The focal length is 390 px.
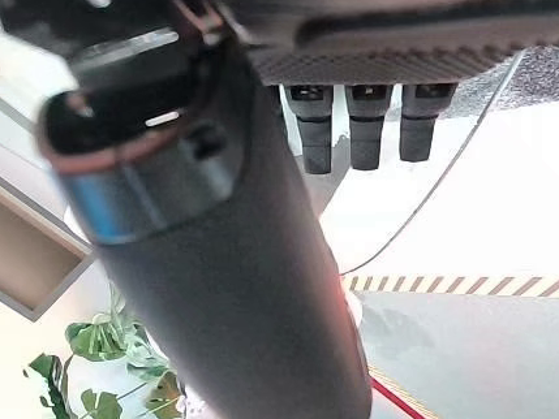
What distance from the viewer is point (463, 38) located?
56 mm

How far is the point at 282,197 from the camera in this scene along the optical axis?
0.064m

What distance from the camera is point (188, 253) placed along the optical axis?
0.199 feet

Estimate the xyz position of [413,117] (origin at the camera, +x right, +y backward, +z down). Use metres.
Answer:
(0.047, -0.131, -0.032)

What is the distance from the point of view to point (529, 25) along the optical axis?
52mm

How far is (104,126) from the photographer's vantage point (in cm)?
5.4

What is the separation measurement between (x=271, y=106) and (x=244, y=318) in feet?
0.118

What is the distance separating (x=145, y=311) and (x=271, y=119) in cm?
3.8

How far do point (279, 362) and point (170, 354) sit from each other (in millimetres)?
20

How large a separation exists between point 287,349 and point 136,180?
43mm

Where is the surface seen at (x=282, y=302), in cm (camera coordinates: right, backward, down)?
(0.1, -7.0, 1.6)

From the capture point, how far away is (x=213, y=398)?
0.082 meters

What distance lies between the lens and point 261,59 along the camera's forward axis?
7.3 centimetres

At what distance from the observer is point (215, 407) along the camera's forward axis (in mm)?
86

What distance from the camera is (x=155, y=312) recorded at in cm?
6.8

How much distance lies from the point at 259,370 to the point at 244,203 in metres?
0.036

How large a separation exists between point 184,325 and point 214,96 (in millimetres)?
39

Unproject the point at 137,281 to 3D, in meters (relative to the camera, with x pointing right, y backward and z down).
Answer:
(-0.021, -0.064, 0.011)
